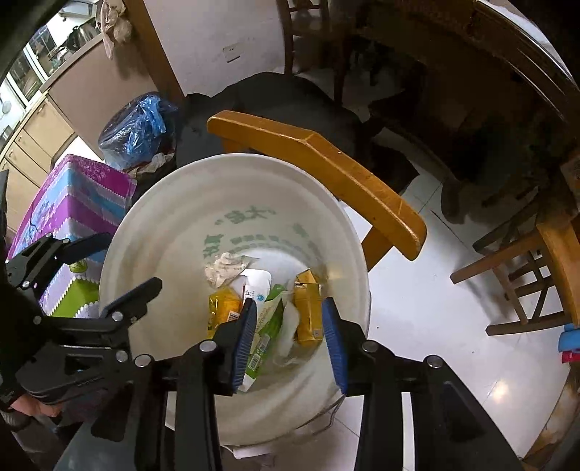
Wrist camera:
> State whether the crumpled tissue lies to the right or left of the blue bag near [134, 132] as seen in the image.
right
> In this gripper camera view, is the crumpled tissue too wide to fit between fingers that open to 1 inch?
yes
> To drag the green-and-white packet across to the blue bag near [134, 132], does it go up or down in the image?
up
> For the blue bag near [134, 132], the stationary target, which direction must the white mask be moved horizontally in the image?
left
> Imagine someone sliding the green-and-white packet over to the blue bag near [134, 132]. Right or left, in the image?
left
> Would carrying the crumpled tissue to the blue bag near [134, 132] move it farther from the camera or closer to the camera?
farther
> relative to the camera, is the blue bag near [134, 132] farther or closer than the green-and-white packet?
farther
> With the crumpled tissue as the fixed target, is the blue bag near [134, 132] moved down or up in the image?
down
